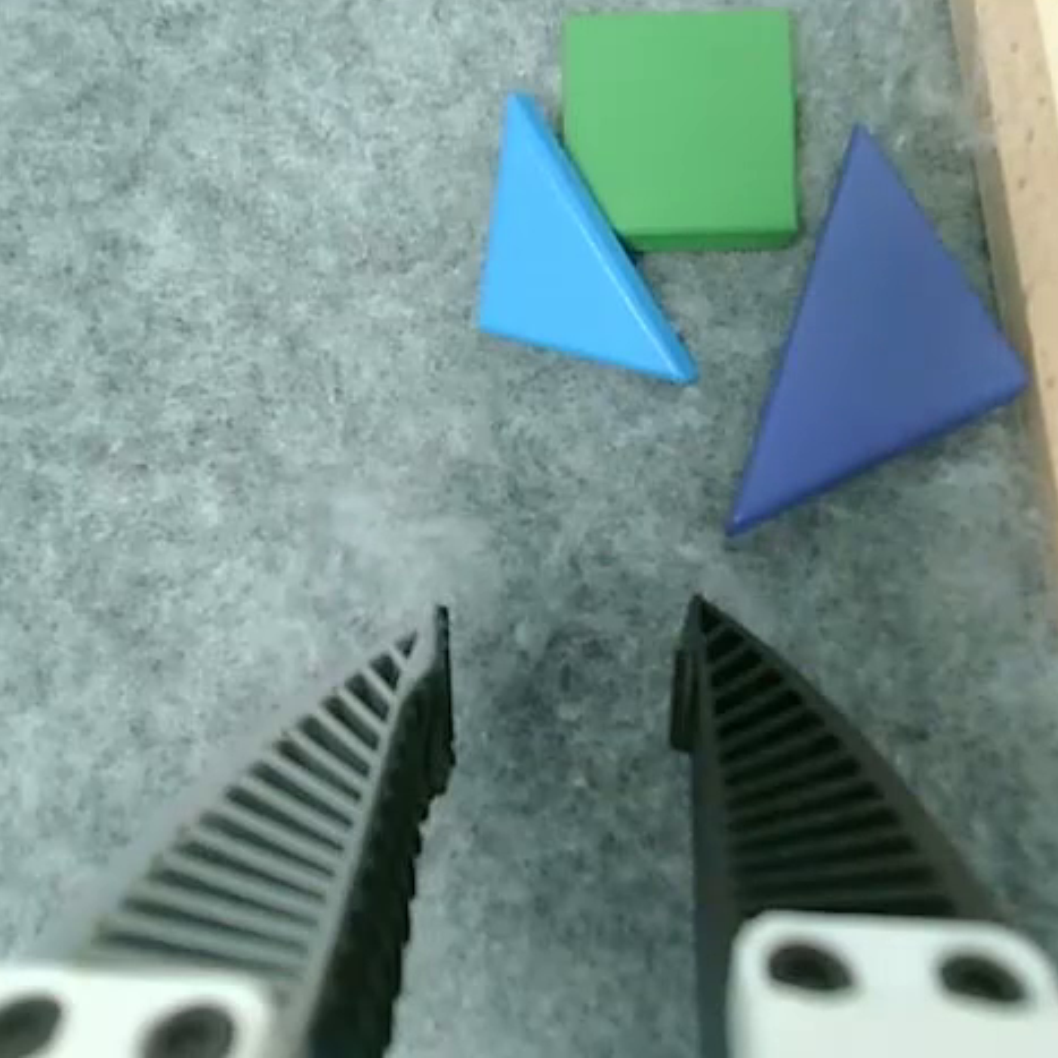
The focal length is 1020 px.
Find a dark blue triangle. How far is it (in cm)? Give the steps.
Pixel: (877, 347)
Endpoints: (790, 328), (1012, 400)
Size in pixels = √((1012 - 790)² + (400 - 328)²) = 233 px
True size ≈ 3.3 cm
Depth = focal length · true size / size in pixels = 1020 · 3.3 / 233 = 14.4 cm
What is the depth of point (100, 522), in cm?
16.1
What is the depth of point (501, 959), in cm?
14.1
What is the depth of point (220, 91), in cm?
17.5
